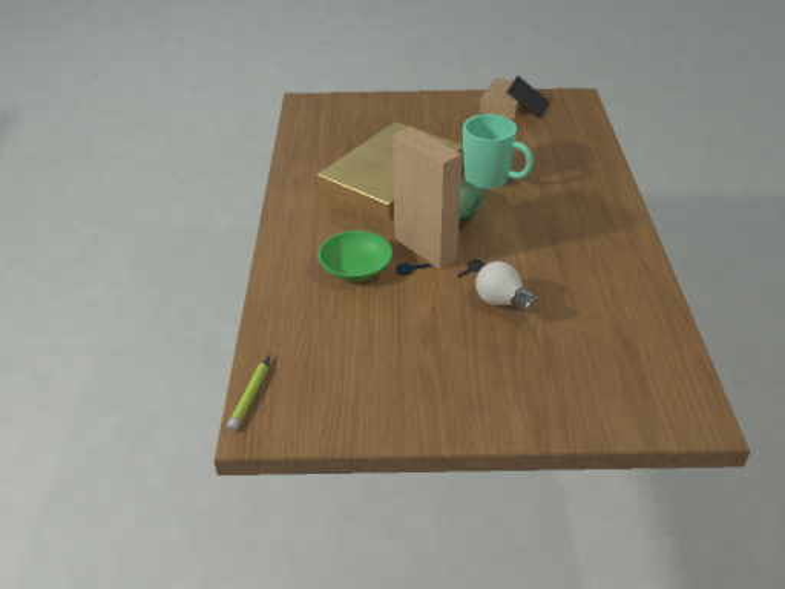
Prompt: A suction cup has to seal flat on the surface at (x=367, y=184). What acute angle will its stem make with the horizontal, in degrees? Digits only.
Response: 89

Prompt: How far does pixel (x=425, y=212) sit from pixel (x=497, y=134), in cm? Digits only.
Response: 27

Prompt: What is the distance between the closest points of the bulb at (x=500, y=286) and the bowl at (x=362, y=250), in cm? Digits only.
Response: 12

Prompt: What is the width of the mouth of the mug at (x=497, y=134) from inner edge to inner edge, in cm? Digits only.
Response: 7

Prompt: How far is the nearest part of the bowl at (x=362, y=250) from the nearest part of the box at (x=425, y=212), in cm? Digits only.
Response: 3

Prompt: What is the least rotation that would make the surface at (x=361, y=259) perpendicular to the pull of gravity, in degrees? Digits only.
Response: 2

